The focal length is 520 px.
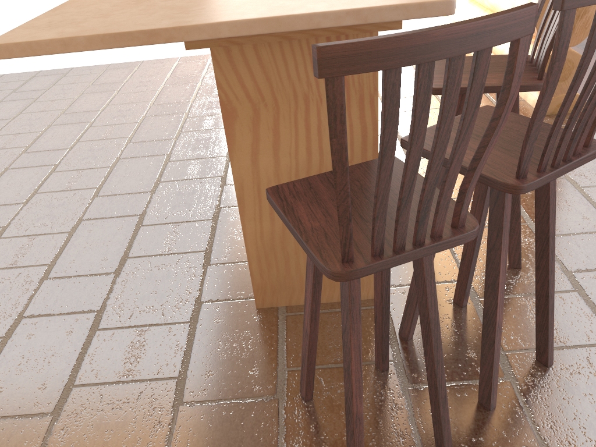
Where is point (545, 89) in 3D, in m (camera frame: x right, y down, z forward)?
(0.53, -0.29, 1.12)

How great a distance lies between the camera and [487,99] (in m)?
4.04

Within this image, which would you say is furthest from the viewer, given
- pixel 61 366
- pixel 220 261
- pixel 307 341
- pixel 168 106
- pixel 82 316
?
pixel 168 106

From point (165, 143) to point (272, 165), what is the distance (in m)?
2.23

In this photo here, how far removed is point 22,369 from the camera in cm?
207

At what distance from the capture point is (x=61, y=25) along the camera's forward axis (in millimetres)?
1428

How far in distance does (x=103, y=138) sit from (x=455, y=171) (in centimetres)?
363

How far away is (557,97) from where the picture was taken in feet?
11.9

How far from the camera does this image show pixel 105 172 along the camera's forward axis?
3.54m

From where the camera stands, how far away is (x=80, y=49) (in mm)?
1302

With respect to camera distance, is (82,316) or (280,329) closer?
(280,329)

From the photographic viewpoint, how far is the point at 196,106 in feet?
14.8

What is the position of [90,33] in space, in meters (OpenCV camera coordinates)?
(-0.52, -0.48, 1.30)

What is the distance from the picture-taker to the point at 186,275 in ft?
8.18

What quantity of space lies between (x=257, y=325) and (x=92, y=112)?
3.30 meters

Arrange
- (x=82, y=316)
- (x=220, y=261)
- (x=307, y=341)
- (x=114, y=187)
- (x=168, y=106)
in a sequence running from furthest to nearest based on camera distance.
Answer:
(x=168, y=106), (x=114, y=187), (x=220, y=261), (x=82, y=316), (x=307, y=341)

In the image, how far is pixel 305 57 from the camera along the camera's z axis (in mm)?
1668

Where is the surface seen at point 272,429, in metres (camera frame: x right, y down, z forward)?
(-0.09, 0.69, 1.74)

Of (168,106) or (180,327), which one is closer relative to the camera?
(180,327)

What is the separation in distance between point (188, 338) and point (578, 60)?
313 centimetres

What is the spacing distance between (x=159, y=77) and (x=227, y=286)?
3.63m

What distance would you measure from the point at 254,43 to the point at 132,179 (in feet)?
6.68

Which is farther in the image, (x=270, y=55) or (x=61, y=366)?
(x=61, y=366)
